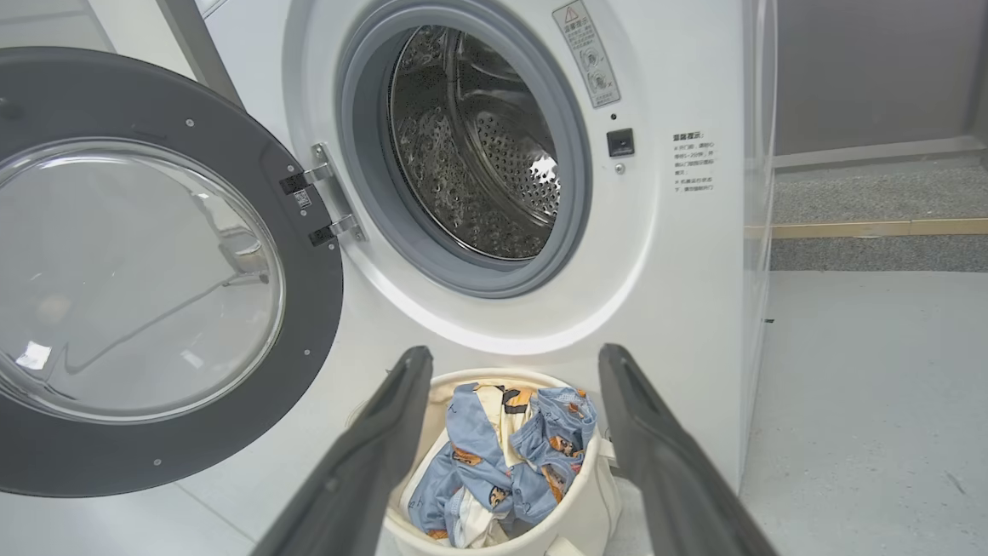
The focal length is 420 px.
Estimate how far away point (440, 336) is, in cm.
64.6
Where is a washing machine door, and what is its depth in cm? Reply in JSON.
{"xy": [313, 289], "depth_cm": 57.6}
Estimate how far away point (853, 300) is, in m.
0.84
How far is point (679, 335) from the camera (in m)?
0.43
